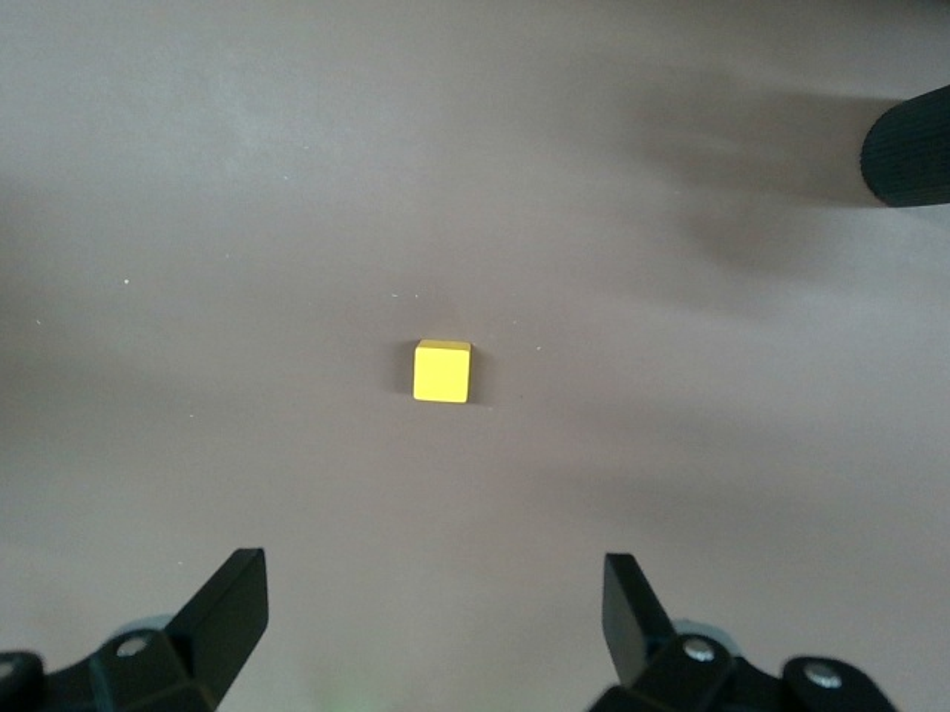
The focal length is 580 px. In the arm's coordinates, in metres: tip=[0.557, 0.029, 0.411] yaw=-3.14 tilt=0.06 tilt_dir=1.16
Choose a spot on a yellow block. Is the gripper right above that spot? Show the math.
Yellow block: pixel (443, 362)
Spot straight below the gripper: (472, 356)
Error right in the picture ≈ -0.026 m
Error up in the picture ≈ -0.005 m
Picture right, in the arm's axes = (cos(yaw), sin(yaw)) = (cos(-3.14), sin(-3.14)) = (-1.000, -0.002)
Picture up, in the arm's axes = (-sin(yaw), cos(yaw)) = (0.002, -1.000)
Move = error right * picture right + error up * picture up = -0.026 * (-1.000, -0.002) + (-0.005) * (0.002, -1.000) = (0.026, 0.005) m
Goal = tip + move = (0.557, 0.029) + (0.026, 0.005) = (0.583, 0.034) m
Length of the move = sqrt(0.026^2 + 0.005^2) = 0.026 m
Lined up (within 0.02 m)? 0.026 >= 0.02, so no
